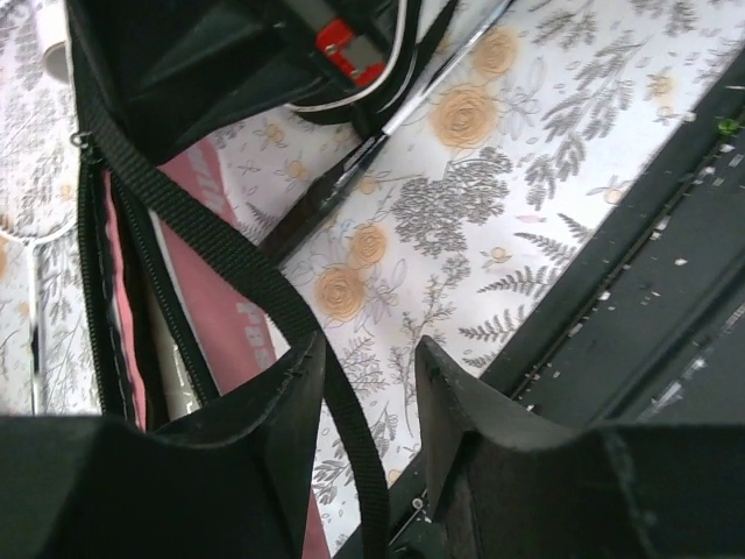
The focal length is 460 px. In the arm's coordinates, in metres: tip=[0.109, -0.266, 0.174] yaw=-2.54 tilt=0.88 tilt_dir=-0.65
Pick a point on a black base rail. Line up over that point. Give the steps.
Black base rail: pixel (652, 291)
Going straight down, the gripper lands at: (458, 304)
Gap right in the picture: about 0.113 m
Gap up in the picture: about 0.012 m
Picture right, in the arm's axes = (cos(yaw), sin(yaw)) = (cos(-2.54), sin(-2.54)) = (-0.824, -0.566)
Picture up, in the arm's axes = (-sin(yaw), cos(yaw)) = (0.566, -0.824)
Move = gap right * picture right + gap up * picture up = 0.113 * (-0.824, -0.566) + 0.012 * (0.566, -0.824) = (-0.086, -0.074) m
Goal = tip + move = (0.109, -0.266) + (-0.086, -0.074) = (0.023, -0.340) m
Distance to move = sqrt((-0.086)^2 + (-0.074)^2) = 0.113 m
Lined up already (within 0.02 m)? 0.113 >= 0.02, so no
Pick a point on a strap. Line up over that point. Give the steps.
Strap: pixel (211, 234)
Going straight down, the gripper lands at: (458, 304)
Gap right in the picture: about -0.056 m
Gap up in the picture: about 0.036 m
Picture right, in the arm's axes = (cos(yaw), sin(yaw)) = (cos(-2.54), sin(-2.54)) = (-0.824, -0.566)
Picture up, in the arm's axes = (-sin(yaw), cos(yaw)) = (0.566, -0.824)
Move = gap right * picture right + gap up * picture up = -0.056 * (-0.824, -0.566) + 0.036 * (0.566, -0.824) = (0.067, 0.002) m
Goal = tip + move = (0.109, -0.266) + (0.067, 0.002) = (0.176, -0.264) m
Distance to move = sqrt(0.067^2 + 0.002^2) = 0.067 m
Lined up already (within 0.02 m)? 0.067 >= 0.02, so no
